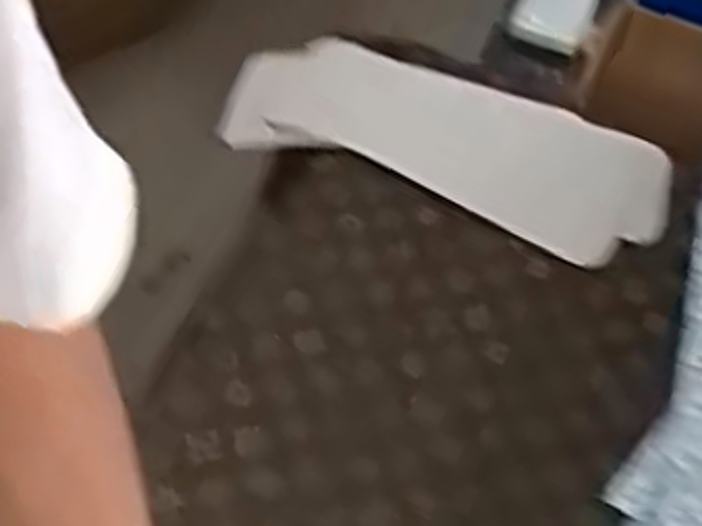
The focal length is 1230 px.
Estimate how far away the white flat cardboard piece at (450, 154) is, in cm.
101.6
